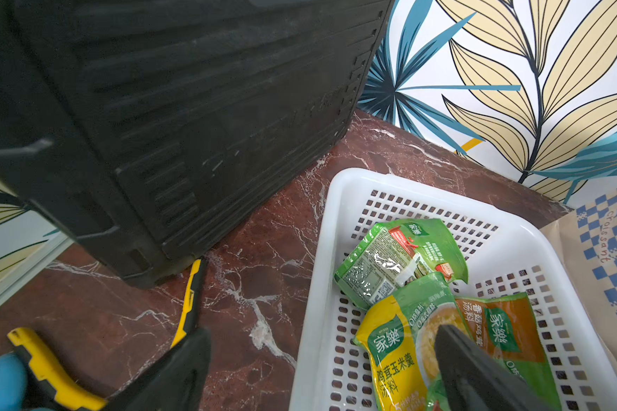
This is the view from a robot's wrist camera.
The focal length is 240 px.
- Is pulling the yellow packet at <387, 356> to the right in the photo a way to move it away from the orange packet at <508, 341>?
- no
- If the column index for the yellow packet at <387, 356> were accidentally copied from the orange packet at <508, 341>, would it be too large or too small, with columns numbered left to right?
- too large
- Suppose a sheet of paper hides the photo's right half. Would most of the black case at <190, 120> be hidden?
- no
